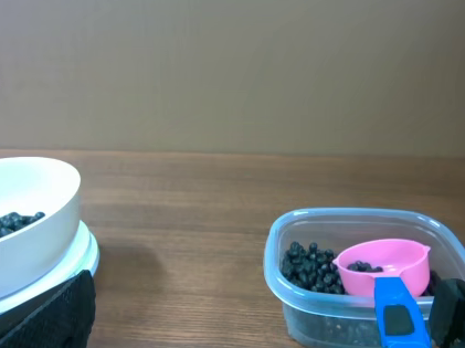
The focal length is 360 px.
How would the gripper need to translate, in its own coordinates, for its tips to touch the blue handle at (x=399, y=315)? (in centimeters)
7.5 cm to the right; 9.4 cm down; 7.9 cm forward
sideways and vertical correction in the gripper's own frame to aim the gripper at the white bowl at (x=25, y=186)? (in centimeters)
25.8 cm to the left; 10.5 cm down
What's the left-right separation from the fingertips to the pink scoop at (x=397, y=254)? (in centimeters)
11.4 cm to the right
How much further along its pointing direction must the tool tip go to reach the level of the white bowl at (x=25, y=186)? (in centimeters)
25.6 cm
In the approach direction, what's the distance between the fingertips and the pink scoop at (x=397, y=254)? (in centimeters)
18.8 cm
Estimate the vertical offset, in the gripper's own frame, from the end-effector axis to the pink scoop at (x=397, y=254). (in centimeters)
13.7 cm down
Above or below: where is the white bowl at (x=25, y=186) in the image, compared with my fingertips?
above
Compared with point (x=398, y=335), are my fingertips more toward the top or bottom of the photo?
top
